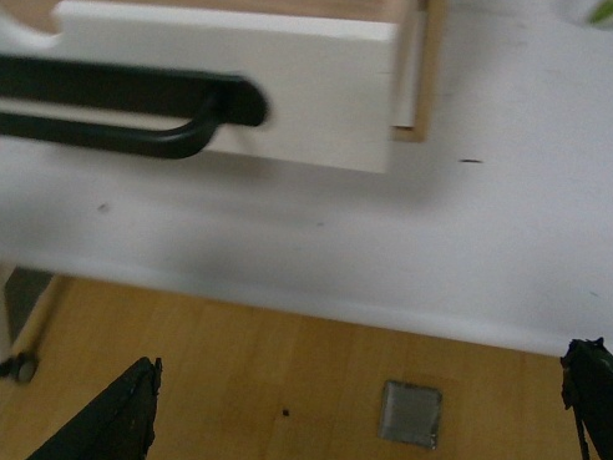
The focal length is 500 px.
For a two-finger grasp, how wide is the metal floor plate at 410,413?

11.7 cm

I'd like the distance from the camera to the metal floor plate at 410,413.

104.2 cm

